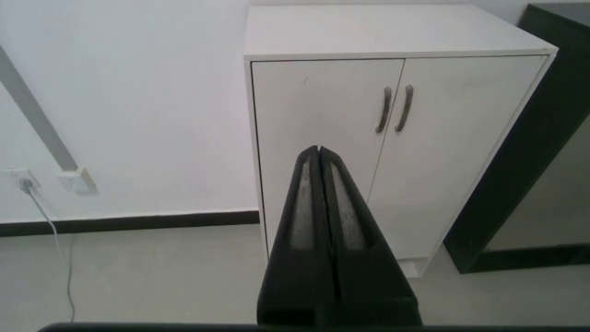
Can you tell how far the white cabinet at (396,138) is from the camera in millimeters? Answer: 550 millimetres
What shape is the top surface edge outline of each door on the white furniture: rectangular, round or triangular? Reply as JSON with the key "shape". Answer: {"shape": "rectangular"}
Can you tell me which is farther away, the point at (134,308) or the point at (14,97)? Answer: the point at (134,308)
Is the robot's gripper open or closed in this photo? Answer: It is closed.
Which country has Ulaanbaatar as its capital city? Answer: Mongolia
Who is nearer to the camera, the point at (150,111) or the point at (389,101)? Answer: the point at (389,101)
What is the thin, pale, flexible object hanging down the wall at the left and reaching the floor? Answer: It is a cable plugged into a wall socket.
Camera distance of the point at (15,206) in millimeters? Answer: 953 millimetres
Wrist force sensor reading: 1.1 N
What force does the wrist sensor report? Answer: The wrist sensor reports a force of 1.1 N.
